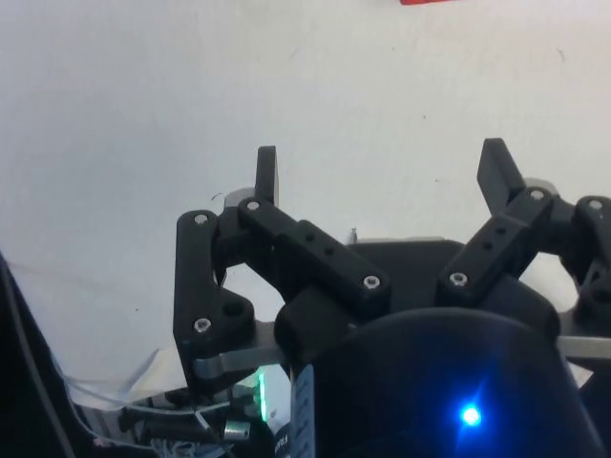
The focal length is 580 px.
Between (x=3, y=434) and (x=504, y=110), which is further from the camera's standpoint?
(x=3, y=434)

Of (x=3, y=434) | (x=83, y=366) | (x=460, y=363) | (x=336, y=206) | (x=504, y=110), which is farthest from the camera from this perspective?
(x=3, y=434)

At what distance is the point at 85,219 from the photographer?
595 millimetres

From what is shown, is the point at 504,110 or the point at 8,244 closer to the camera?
the point at 504,110

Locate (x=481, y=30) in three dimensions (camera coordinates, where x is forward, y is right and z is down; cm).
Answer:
(47.8, 14.2, -17.1)

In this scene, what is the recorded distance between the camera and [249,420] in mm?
901

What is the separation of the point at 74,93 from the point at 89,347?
0.392 metres

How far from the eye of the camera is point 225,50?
1.547ft

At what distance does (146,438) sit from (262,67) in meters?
0.712

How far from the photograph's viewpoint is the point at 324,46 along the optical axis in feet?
1.562

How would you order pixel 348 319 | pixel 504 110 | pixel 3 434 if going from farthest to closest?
pixel 3 434, pixel 504 110, pixel 348 319

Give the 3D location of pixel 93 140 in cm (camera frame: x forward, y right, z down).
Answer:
(52.5, -19.2, -8.9)

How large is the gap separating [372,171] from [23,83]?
31.9cm

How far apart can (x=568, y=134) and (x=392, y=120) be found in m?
0.176

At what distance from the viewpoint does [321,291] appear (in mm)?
144

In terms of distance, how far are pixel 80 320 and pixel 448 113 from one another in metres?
0.496

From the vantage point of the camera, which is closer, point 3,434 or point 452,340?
point 452,340

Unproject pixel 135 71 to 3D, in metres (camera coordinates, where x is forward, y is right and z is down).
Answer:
(0.479, -0.141, -0.138)

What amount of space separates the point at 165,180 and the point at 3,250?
20.2 centimetres

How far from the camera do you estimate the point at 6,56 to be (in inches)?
18.13

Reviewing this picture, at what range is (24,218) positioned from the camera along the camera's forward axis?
588 mm

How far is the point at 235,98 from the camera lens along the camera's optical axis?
0.505 m

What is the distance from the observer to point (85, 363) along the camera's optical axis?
0.790m
